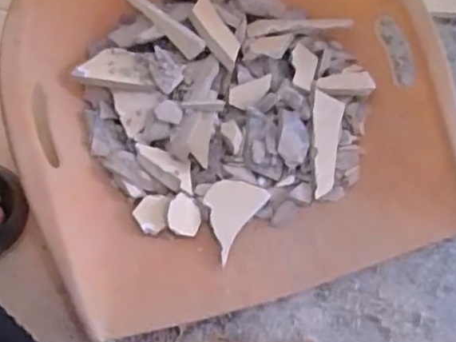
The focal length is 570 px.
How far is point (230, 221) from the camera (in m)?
0.546
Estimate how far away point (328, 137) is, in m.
0.584
